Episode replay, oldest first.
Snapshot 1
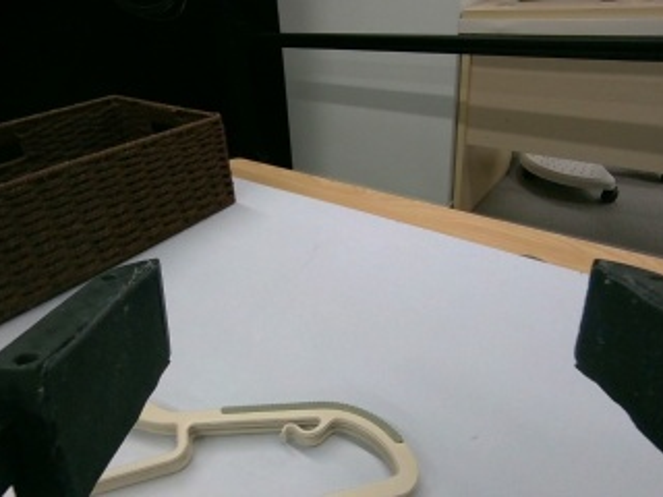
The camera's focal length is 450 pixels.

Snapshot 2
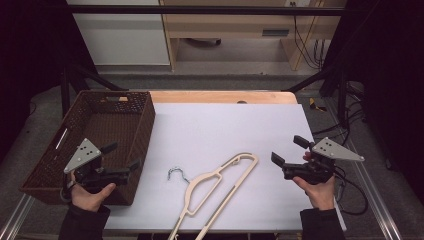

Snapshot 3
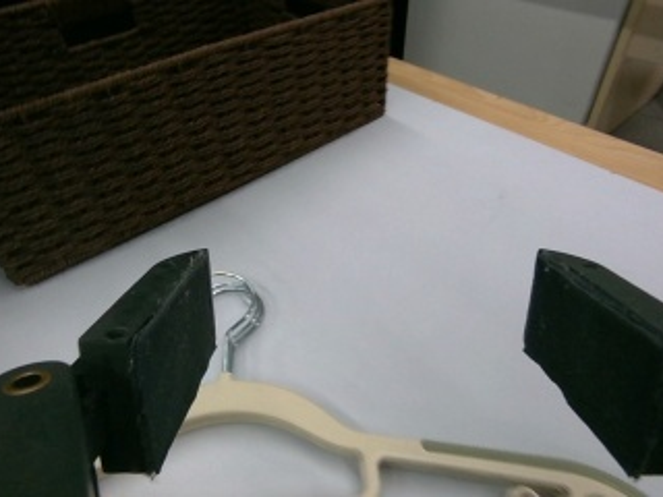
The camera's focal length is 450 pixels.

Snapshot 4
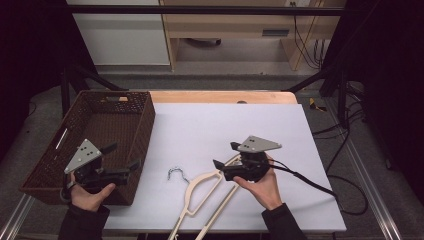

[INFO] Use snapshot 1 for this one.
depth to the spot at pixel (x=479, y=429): 290 millimetres
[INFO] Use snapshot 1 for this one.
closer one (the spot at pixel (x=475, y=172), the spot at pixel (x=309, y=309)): The spot at pixel (x=309, y=309)
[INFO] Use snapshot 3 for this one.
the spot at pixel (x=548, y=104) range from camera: 1440 millimetres
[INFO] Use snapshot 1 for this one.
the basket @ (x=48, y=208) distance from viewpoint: 422 millimetres
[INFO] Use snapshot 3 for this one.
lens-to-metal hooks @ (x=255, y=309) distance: 303 millimetres
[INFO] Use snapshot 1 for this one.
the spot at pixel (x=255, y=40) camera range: 1449 millimetres
